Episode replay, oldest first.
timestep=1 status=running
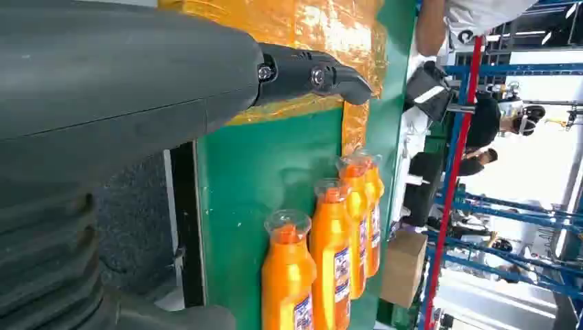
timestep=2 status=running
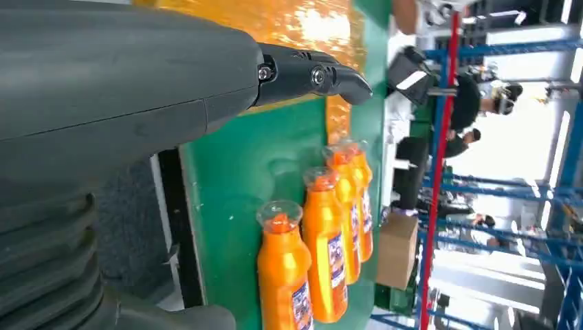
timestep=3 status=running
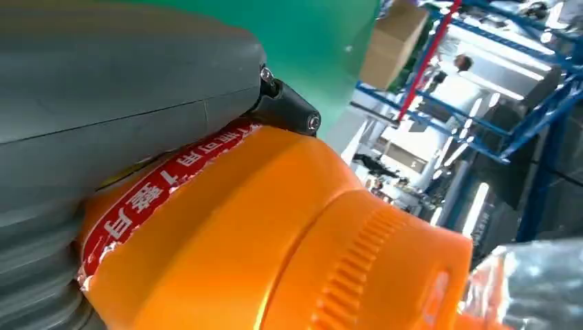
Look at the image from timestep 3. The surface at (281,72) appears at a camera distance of 55.5 cm.
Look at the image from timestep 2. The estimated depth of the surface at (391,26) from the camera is 92.4 cm.
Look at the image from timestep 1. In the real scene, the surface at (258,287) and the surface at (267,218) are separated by 10.3 cm, point to point.
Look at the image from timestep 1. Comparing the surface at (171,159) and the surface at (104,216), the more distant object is the surface at (104,216).
